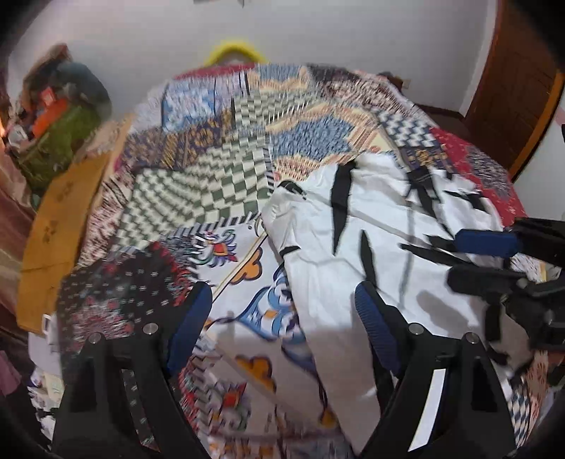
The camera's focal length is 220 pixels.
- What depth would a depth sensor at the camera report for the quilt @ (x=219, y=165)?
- about 298 mm
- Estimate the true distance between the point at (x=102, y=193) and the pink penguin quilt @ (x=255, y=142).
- The camera can't see the pink penguin quilt from here.
